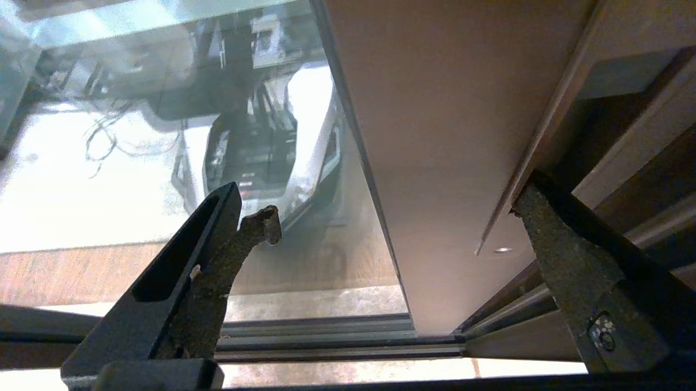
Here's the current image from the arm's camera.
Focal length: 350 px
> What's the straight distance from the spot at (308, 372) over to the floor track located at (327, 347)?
10.1 cm
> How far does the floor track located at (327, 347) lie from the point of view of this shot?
110.1 cm
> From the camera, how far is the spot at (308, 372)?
110.4 cm
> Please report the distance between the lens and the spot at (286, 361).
112.4 cm
